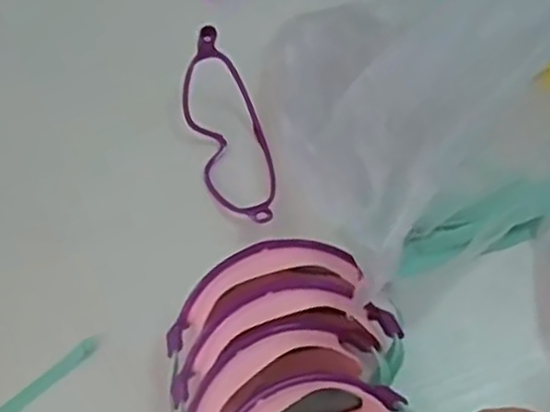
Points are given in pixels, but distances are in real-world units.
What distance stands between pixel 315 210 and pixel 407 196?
5.03 inches

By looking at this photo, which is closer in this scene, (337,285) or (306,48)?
(337,285)

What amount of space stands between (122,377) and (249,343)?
0.318ft

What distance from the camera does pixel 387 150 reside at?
0.446 meters

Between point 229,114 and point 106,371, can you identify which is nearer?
point 106,371

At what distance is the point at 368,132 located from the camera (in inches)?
18.12

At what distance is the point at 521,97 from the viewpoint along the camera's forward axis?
61.9 cm

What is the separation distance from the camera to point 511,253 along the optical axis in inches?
21.98

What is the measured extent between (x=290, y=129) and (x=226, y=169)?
0.066 metres

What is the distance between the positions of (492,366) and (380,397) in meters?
0.111

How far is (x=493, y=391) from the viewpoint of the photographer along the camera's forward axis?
55.3cm

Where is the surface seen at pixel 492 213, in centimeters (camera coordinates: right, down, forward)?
(16.3, 0.5, 57.5)

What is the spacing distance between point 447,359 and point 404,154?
0.192 meters

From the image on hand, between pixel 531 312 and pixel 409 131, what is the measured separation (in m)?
0.196

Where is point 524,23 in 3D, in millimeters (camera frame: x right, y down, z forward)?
(148, -109, 456)

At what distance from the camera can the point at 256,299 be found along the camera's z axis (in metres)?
0.498

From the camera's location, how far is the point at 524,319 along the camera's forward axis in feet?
1.802

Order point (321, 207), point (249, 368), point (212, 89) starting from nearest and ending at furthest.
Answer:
point (249, 368), point (321, 207), point (212, 89)

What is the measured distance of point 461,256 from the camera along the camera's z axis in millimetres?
553

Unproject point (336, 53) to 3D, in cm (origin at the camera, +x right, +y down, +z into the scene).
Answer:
(4.7, -11.6, 57.7)

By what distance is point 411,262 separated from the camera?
565mm

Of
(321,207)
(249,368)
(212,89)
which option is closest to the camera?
(249,368)

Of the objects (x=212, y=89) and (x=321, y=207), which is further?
(x=212, y=89)
